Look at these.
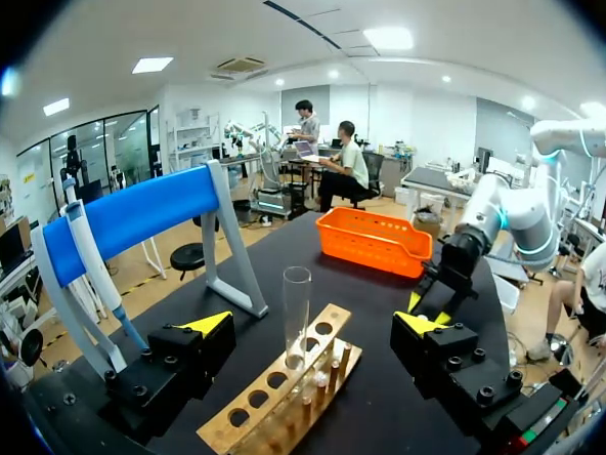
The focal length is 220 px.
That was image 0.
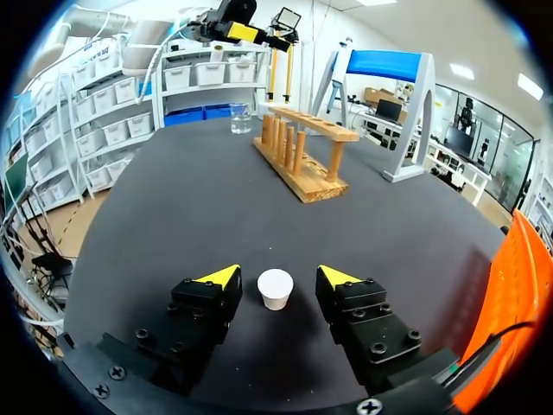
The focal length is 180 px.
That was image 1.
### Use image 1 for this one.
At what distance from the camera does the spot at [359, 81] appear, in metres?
2.58 metres.

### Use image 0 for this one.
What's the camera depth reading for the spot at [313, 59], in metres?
3.18 metres.

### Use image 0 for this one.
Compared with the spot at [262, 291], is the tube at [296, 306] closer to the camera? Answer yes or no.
Yes.

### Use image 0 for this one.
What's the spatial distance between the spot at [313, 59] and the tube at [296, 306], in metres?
4.41 metres.

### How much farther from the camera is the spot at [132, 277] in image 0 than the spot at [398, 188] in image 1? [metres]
1.34 metres.

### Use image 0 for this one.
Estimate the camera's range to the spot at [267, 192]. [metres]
2.81 metres.

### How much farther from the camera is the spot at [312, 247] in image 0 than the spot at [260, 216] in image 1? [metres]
0.41 metres.

